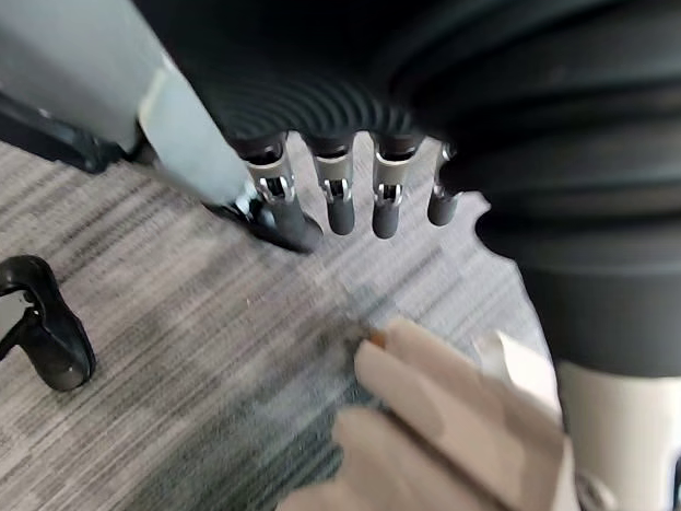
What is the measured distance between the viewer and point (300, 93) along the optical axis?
0.241ft

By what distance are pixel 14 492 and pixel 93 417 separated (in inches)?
6.09

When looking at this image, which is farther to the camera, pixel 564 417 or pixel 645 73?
pixel 564 417

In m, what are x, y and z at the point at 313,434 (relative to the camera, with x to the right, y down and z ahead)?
(-0.045, 0.300, 0.546)

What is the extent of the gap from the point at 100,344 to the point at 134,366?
6.2 centimetres

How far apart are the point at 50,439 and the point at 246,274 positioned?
14.89 inches

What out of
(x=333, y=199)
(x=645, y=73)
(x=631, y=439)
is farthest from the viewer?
(x=333, y=199)

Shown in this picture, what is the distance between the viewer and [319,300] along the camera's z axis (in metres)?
0.558

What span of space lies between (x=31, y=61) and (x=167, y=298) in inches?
16.55

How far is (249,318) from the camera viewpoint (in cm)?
54.3

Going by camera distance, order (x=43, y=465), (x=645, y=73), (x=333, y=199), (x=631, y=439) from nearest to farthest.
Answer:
(x=645, y=73), (x=631, y=439), (x=333, y=199), (x=43, y=465)

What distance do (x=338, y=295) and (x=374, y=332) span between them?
9.0 centimetres

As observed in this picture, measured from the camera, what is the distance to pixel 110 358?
520 millimetres

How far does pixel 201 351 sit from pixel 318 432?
0.234 metres

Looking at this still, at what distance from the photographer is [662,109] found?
0.044 metres

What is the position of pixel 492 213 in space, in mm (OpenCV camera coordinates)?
(31, -8, 66)

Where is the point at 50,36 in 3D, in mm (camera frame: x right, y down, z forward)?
(-138, -104, 164)

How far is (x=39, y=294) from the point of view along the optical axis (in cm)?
49.2

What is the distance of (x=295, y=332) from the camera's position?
55.2 cm

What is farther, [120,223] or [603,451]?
[120,223]

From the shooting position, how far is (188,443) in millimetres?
520

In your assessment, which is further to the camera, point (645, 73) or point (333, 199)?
point (333, 199)

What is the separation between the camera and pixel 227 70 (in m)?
0.071
